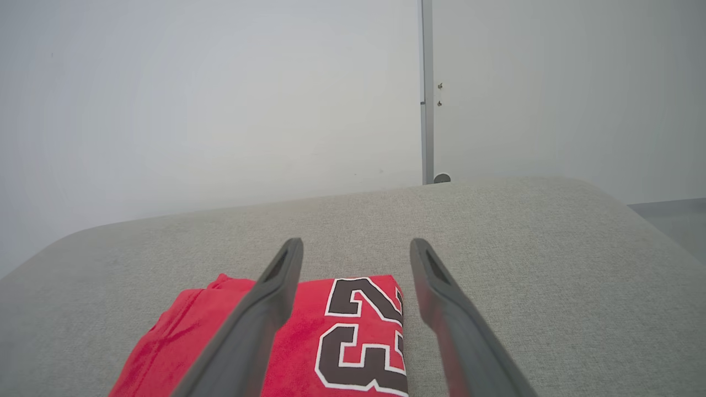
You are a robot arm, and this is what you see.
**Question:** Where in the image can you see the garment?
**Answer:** x=358, y=331

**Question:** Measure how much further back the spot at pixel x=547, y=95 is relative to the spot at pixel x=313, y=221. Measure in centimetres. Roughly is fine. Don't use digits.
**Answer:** Twenty-two centimetres.

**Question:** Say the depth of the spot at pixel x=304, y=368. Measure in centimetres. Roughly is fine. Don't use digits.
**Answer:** Nineteen centimetres.

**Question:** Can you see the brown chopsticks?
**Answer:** No.

